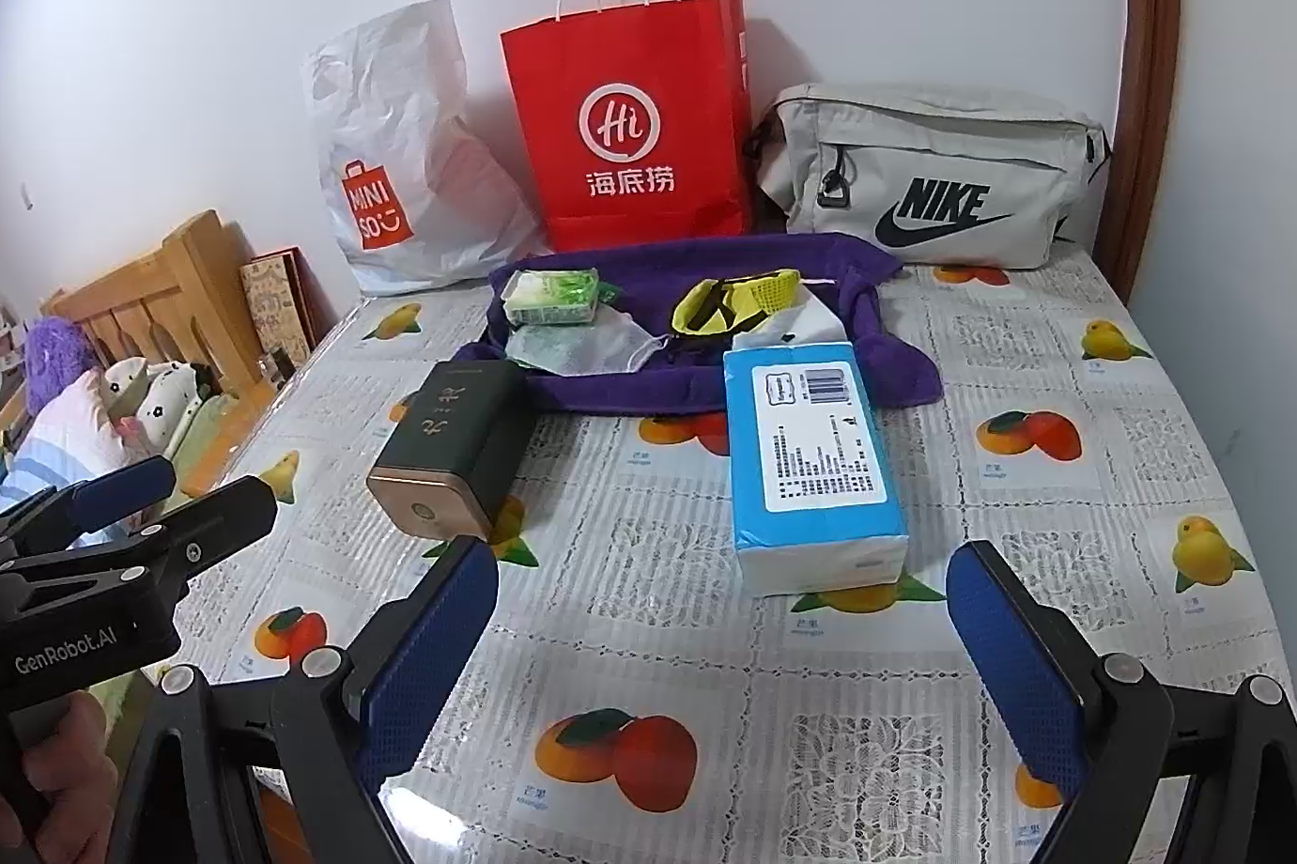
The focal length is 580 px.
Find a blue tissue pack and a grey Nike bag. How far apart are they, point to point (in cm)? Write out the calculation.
Blue tissue pack: pixel (810, 458), depth ~ 31.3 cm
Grey Nike bag: pixel (937, 177), depth ~ 51.1 cm
Offset across the image ~ 29.0 cm
Depth offset = 51.1 - 31.3 = 19.8 cm
Total distance = sqrt(offset across the image**2 + depth offset**2) = sqrt(29.0**2 + 19.8**2) = 35.1 cm
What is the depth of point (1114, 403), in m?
0.395
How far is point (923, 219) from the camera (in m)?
0.530
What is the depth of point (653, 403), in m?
0.418
